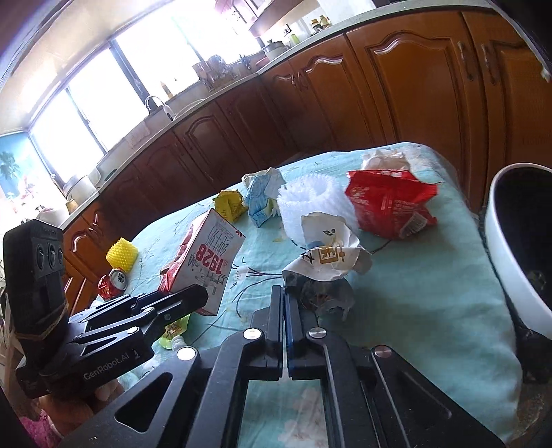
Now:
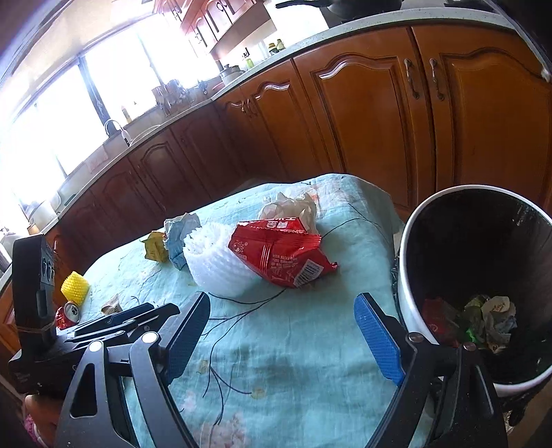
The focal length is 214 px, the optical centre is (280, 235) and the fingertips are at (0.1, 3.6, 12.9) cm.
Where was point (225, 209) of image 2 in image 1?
[301, 170]
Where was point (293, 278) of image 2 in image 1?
[399, 229]
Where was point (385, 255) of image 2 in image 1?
[472, 217]
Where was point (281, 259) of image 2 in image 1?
[404, 204]
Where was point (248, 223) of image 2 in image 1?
[365, 170]
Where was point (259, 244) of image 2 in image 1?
[381, 189]
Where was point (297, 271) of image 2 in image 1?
[404, 222]
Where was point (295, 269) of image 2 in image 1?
[405, 219]
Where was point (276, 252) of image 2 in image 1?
[399, 197]
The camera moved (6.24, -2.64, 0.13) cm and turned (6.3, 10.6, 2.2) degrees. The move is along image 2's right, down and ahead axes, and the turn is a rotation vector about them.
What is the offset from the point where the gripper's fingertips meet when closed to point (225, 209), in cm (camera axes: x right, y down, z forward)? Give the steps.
Match in image 1: (301, 170)
Lens distortion: too large to triangulate
Depth ~ 36.4 cm
Right of the camera ~ -9.6 cm
Down from the camera ~ -4.7 cm
From the fingertips = (right, down, depth) - fingertips = (-9.6, -4.7, 36.4) - (0.1, 3.6, 12.9) = (-9.7, -8.3, 23.5) cm
Between the fingers? no
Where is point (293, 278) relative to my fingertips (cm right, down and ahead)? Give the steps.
Match in image 1: (399, 229)
Lens distortion: too large to triangulate
Depth ~ 17.6 cm
Right of the camera = (x - centre x) * depth / focal length = (293 - 280) * 17.6 / 214 = 1.1 cm
Down from the camera = (y - centre y) * depth / focal length = (278 - 235) * 17.6 / 214 = 3.5 cm
From the fingertips = (right, down, depth) - fingertips = (1.1, 3.5, 17.6) - (0.1, 3.6, 12.9) = (1.0, -0.1, 4.7) cm
Between the fingers? no
